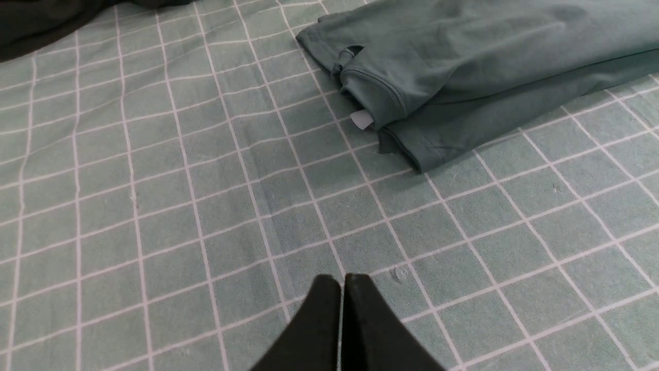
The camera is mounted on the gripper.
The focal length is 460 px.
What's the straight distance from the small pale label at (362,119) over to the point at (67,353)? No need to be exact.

11 inches.

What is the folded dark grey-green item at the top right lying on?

A grey checked cloth

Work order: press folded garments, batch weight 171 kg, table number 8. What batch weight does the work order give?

171 kg

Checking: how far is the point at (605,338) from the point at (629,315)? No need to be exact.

1 inch.

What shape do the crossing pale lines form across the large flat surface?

They form a grid of squares or rectangles.

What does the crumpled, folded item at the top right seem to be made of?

It seems to be made of soft fabric.

